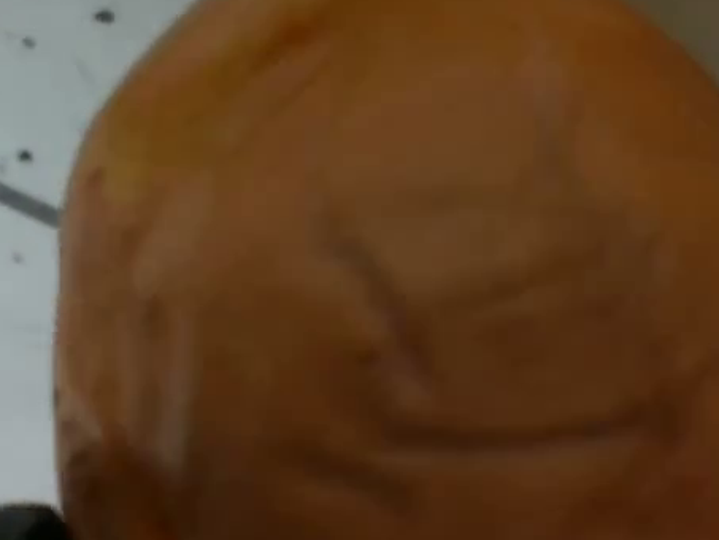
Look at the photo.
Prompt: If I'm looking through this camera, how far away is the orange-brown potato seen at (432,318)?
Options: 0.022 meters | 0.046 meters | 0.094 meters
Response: 0.094 meters

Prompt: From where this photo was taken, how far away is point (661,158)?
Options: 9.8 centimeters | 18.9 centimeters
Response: 9.8 centimeters

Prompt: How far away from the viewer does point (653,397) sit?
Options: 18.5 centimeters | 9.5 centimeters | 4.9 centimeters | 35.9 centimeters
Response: 9.5 centimeters

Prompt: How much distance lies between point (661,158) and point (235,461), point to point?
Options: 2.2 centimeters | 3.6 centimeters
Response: 3.6 centimeters

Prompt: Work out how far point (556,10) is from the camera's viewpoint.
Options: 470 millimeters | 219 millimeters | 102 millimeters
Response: 102 millimeters

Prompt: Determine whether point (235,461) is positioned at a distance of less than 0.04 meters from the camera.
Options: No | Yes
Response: No

